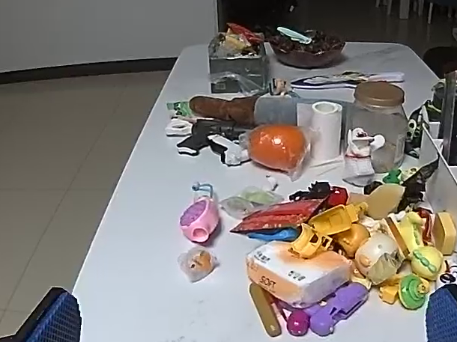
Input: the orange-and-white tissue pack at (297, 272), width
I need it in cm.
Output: 6 centimeters.
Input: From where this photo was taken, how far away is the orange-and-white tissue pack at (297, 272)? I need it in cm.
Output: 57 centimeters.
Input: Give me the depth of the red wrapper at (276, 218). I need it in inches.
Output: 26 inches.
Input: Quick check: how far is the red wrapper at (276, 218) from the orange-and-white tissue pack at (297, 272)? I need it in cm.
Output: 12 centimeters.
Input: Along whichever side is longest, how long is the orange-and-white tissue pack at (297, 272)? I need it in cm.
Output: 13 centimeters.
